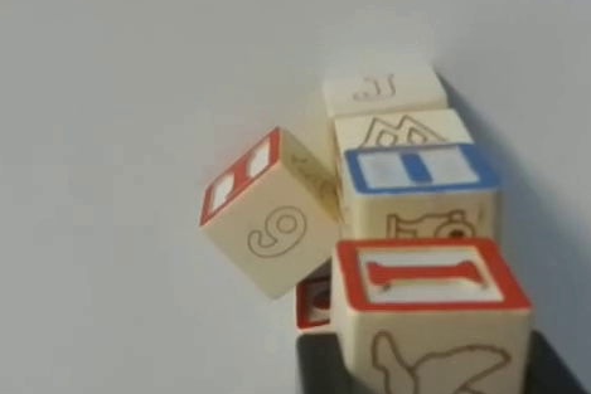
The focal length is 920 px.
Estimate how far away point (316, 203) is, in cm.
24.1
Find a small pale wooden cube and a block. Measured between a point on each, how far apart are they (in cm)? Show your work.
Small pale wooden cube: at (269, 214), depth ≈ 24.3 cm
Block: at (431, 302), depth ≈ 15.4 cm
Gap across the image ≈ 3.4 cm
Depth gap = 24.3 − 15.4 = 8.9 cm
Total distance = √(gap across the image² + depth gap²) = √(3.4² + 8.9²) = 9.5 cm
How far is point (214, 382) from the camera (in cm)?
30.5
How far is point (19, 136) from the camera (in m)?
0.264
